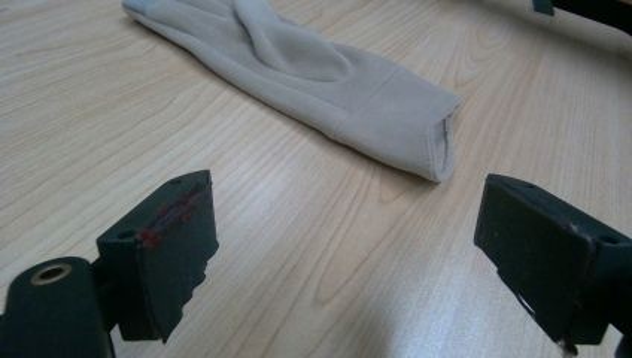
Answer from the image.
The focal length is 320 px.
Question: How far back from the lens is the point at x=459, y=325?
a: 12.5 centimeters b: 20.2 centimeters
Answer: a: 12.5 centimeters

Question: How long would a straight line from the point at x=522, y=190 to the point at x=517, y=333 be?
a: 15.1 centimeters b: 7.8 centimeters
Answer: b: 7.8 centimeters

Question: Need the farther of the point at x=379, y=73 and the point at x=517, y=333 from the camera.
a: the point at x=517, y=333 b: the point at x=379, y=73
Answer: b: the point at x=379, y=73

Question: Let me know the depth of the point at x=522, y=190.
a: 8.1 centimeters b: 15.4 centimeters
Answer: a: 8.1 centimeters

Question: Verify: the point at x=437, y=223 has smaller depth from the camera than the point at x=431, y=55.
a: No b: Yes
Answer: b: Yes

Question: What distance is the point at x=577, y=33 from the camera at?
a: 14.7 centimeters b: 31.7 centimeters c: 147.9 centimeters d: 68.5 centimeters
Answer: b: 31.7 centimeters

